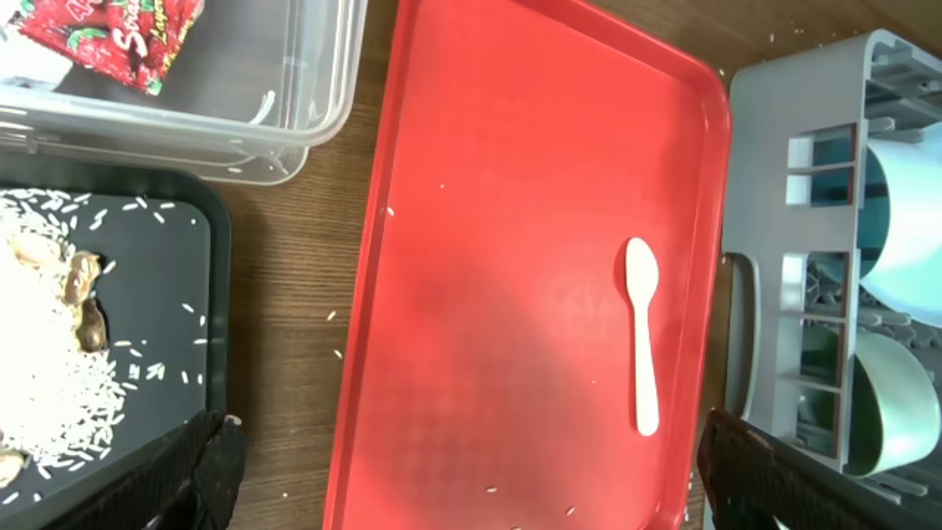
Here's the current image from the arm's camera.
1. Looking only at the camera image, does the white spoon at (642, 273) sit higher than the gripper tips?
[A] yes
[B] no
[A] yes
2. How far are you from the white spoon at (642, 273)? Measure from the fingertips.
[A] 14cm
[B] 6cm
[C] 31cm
[C] 31cm
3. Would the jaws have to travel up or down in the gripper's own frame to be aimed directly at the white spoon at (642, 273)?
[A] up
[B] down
[B] down
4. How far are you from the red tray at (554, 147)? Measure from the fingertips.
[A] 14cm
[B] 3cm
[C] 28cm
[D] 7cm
[C] 28cm
